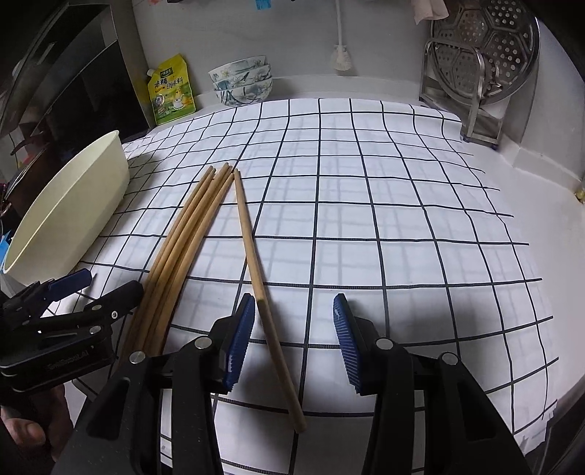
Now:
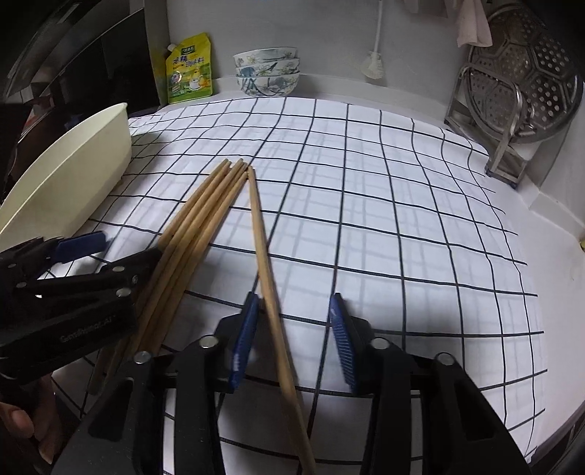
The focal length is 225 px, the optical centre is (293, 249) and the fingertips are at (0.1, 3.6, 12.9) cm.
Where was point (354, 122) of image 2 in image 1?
[327, 114]
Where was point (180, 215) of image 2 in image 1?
[178, 218]
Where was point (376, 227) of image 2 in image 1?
[350, 200]
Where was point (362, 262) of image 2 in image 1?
[338, 231]
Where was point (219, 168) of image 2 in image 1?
[207, 174]
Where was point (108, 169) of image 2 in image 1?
[110, 191]
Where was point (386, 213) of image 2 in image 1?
[360, 187]
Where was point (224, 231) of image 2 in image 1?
[217, 224]
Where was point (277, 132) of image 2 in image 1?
[257, 135]
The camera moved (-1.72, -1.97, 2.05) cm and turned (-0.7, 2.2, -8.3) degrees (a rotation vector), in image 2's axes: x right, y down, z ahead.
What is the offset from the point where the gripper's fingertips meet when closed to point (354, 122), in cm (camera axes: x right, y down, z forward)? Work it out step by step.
Match in image 1: (327, 114)
Lens distortion: too large to triangulate
Depth ≈ 26.8 cm
Right of the camera ≈ 8.4 cm
Down from the camera ≈ -17.6 cm
From the fingertips = (right, down, depth) − fingertips = (8.4, -17.6, 26.8) − (0.1, 3.6, 12.9) = (8.3, -21.2, 13.9) cm
Between the fingers? no
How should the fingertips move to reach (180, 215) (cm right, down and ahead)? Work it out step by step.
Match in image 1: (178, 218)
Lens distortion: too large to triangulate
Depth ≈ 16.2 cm
Right of the camera ≈ -9.1 cm
Down from the camera ≈ -2.7 cm
From the fingertips = (right, down, depth) − fingertips = (-9.1, -2.7, 16.2) − (0.1, 3.6, 12.9) = (-9.2, -6.3, 3.3) cm
Between the fingers? no
